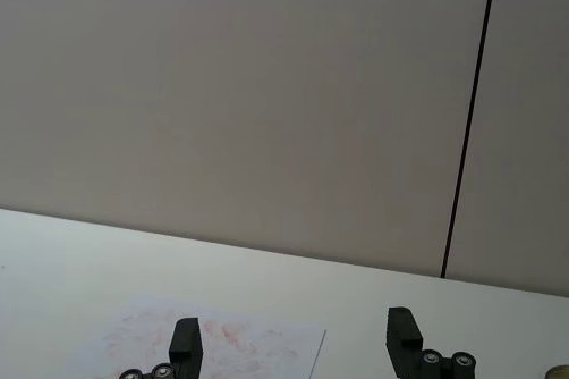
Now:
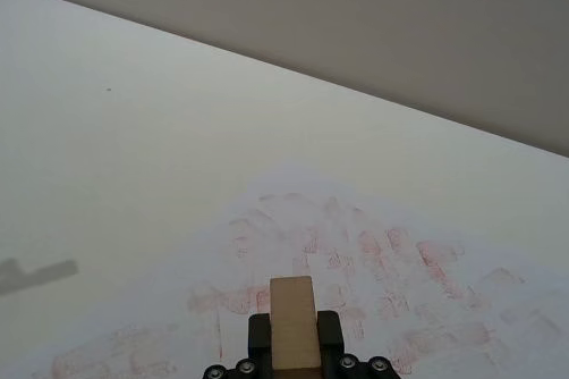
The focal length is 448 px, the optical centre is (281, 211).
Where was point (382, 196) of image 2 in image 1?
[202, 303]
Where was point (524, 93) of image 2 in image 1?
[284, 225]
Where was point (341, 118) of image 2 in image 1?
[176, 259]
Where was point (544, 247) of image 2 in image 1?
[296, 313]
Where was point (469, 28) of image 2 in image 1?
[243, 194]
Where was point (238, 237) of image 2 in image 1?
[109, 345]
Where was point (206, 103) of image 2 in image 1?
[80, 265]
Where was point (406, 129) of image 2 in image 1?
[219, 259]
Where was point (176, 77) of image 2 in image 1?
[54, 250]
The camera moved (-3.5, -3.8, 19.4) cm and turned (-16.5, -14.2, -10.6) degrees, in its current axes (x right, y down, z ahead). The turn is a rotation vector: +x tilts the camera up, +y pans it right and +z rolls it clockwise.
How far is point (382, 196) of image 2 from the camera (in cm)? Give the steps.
In image 1: (202, 303)
Lens distortion: small
With the camera's turn undone = (202, 303) rotated by (16.5, 14.2, 10.6) degrees = (311, 167)
Disparity in x = 311 - 382 = -71 px
Pixels from centre = 311 - 281 = 30 px
Depth = (focal length × move right - pixels from centre × move ahead) / disparity = (448 × (-3.5) - 30 × 19.4) / (-71) = (-1568 - 582) / (-71) = -2150 / (-71) = 30.3 cm
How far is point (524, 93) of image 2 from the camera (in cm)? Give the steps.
In image 1: (284, 225)
Lens distortion: small
With the camera's turn undone = (284, 225) rotated by (16.5, 14.2, 10.6) degrees = (409, 103)
Disparity in x = 409 - 524 = -115 px
Pixels from centre = 409 - 281 = 128 px
Depth = (focal length × move right - pixels from centre × move ahead) / disparity = (448 × (-3.5) - 128 × 19.4) / (-115) = (-1568 - 2483.2) / (-115) = -4051.2 / (-115) = 35.2 cm
